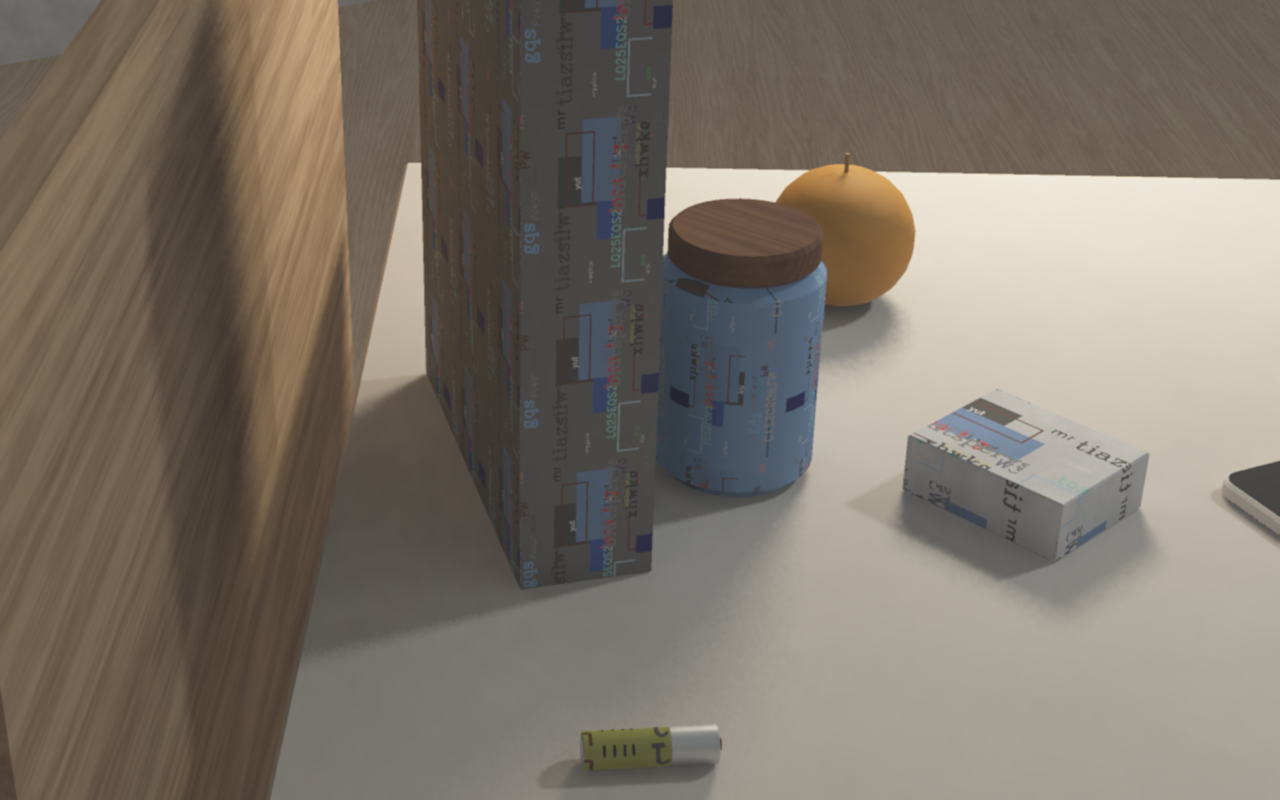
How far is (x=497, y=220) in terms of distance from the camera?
0.797 m

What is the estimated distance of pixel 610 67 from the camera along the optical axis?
0.738 meters

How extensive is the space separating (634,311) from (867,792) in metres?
0.205

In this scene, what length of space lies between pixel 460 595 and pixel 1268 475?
37.5cm

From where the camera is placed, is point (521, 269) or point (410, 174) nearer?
point (521, 269)

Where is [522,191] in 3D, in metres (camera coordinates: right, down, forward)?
(-0.044, -0.078, 0.751)

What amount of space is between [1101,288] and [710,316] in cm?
34.1

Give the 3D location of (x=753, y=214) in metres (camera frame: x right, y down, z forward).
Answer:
(0.050, -0.082, 0.890)

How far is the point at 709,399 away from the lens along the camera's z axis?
88.0 cm

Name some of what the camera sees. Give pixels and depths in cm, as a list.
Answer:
- box (1025, 473): 87.5 cm

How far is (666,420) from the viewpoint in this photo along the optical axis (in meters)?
0.902

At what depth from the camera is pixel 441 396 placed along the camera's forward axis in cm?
96.7

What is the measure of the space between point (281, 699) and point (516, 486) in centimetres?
27.0

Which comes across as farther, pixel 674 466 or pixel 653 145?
pixel 674 466

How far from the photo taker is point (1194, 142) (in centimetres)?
370.1

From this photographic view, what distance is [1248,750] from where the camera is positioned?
75.5cm

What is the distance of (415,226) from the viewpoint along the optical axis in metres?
1.164
